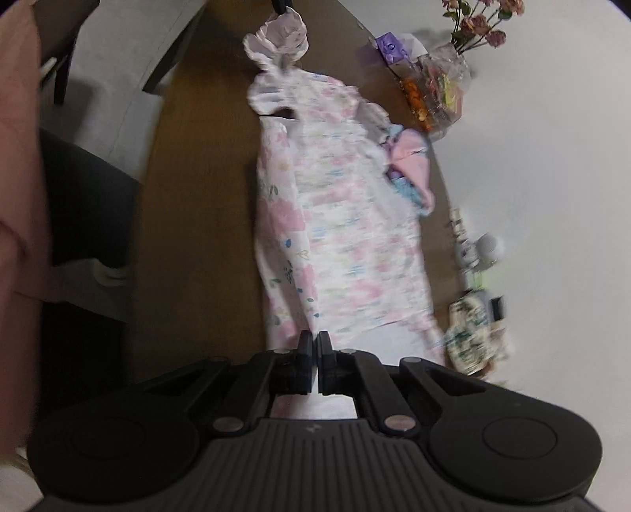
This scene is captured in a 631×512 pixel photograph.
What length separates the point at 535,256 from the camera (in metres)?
0.630

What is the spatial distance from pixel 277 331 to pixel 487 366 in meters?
0.639

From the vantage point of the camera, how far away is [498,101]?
28.52 inches

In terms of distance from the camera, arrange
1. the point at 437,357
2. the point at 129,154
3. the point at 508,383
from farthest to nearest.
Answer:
the point at 129,154, the point at 508,383, the point at 437,357

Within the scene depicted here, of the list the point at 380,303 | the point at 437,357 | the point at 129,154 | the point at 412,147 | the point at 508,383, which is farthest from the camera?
the point at 129,154

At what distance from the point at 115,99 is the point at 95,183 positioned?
2.698 feet

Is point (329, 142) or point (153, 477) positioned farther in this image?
point (329, 142)

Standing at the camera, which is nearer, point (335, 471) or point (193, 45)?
point (335, 471)

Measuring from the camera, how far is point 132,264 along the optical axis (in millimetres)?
148

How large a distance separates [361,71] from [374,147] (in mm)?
292

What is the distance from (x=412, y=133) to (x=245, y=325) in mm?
502

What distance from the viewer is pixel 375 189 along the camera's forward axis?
390mm

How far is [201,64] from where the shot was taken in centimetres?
21.5

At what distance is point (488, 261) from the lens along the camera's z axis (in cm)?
67.5

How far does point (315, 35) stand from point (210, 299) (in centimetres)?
52.2

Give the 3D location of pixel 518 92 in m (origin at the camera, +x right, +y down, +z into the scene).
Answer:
(0.671, -0.580, 0.670)

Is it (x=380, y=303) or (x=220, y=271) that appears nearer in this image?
(x=220, y=271)

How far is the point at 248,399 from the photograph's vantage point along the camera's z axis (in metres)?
0.063

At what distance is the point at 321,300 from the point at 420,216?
32.9 centimetres

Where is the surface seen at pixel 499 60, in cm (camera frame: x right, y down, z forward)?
(66.6, -75.7, 71.1)

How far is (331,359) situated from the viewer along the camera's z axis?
3.89 inches

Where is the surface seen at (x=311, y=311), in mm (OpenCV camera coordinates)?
(-3, 25, 168)

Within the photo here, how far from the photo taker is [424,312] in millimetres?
409
